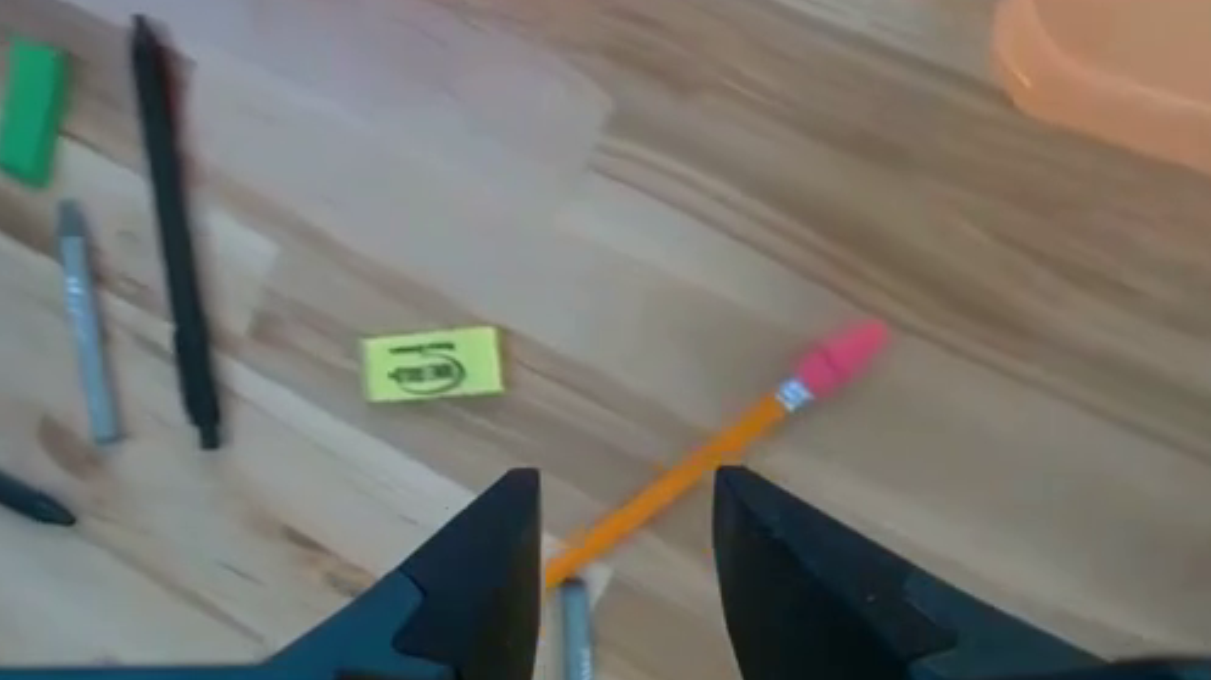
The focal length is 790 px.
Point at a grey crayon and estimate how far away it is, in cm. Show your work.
Position in the image: (84, 325)
Edges: (66, 200), (107, 445)
Size in pixels = √((107 − 66)² + (445 − 200)²) = 248 px
Actual size ≈ 8.9 cm
Distance = focal length × actual size ÷ size in pixels = 790 × 8.9 ÷ 248 = 28.4 cm
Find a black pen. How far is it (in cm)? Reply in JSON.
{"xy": [174, 232], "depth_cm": 26.5}
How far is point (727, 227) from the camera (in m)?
0.220
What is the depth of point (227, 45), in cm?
25.6
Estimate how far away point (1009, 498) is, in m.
0.209
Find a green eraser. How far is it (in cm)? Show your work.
Position in the image: (25, 113)
Edges: (22, 180), (44, 45)
Size in pixels = √((44 − 22)² + (180 − 45)²) = 137 px
Actual size ≈ 4.8 cm
Distance = focal length × actual size ÷ size in pixels = 790 × 4.8 ÷ 137 = 27.7 cm
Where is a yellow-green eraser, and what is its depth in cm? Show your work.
Position in the image: (434, 364)
Edges: (430, 333), (435, 399)
Size in pixels = √((435 − 430)² + (399 − 333)²) = 66 px
Actual size ≈ 2.0 cm
Distance = focal length × actual size ÷ size in pixels = 790 × 2.0 ÷ 66 = 23.9 cm
